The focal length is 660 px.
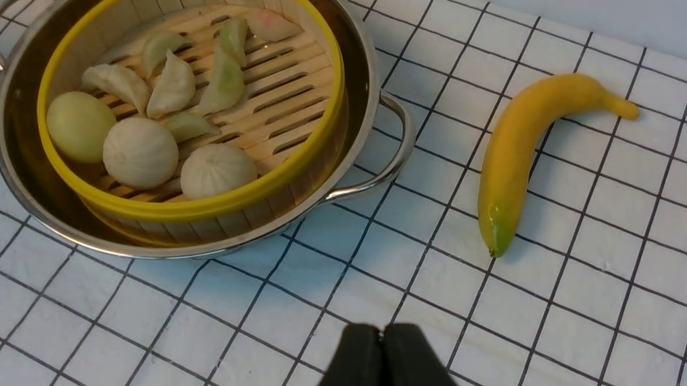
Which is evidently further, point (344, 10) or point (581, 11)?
point (581, 11)

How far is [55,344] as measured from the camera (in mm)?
473

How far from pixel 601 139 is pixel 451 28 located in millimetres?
163

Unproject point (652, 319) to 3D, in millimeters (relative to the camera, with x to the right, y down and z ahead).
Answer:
(218, 90, 463)

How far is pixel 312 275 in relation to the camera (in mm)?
490

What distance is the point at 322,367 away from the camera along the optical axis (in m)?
0.459

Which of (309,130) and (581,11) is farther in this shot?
(581,11)

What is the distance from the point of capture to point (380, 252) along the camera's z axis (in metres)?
0.498

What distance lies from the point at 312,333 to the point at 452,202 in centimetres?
14.8

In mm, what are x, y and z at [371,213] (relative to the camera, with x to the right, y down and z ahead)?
(22, 16, 513)

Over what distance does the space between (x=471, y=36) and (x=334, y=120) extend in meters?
0.197

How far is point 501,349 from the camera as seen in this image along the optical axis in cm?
46.0

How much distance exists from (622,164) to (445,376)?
18.82 inches

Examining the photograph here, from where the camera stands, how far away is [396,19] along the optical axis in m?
0.602

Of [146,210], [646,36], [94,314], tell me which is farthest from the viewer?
[646,36]

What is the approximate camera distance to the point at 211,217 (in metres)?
0.436

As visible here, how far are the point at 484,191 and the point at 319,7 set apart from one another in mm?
192

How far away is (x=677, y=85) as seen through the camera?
0.552 metres

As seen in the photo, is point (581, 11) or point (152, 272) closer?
point (152, 272)

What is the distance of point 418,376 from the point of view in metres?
0.094

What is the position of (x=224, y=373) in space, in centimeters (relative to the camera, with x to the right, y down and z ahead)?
(-8.2, 12.4, 45.8)

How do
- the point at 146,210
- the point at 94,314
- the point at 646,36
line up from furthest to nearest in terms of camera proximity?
1. the point at 646,36
2. the point at 94,314
3. the point at 146,210

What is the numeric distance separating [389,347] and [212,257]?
0.400 meters
